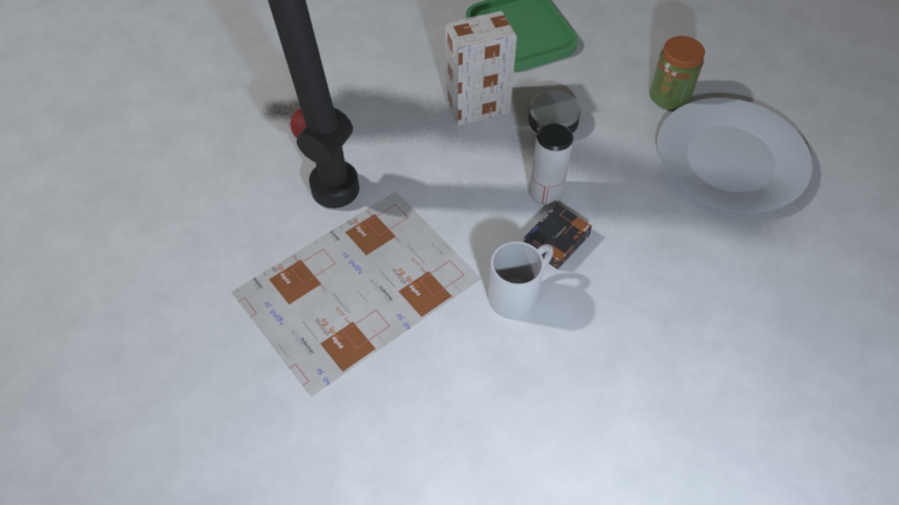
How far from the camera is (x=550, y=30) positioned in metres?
1.446

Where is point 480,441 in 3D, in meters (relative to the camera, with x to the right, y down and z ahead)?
(0.040, 0.244, 1.008)

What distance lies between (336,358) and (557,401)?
1.001 feet

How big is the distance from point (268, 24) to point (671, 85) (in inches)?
29.10

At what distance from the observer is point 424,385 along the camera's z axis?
1.052m

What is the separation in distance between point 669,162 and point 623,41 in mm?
305

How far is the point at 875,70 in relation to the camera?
1.391 metres

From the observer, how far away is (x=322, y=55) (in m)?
1.413

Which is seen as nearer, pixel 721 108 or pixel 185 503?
pixel 185 503

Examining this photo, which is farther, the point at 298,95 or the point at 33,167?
the point at 33,167

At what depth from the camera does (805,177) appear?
1231 millimetres

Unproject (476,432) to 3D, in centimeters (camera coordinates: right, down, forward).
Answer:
(3.5, 23.3, 101.5)

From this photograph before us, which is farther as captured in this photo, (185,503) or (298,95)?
(298,95)

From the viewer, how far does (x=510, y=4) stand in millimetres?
1488

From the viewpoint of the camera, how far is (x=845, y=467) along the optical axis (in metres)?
0.988

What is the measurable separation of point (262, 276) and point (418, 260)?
231mm

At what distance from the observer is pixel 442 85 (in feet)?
4.497
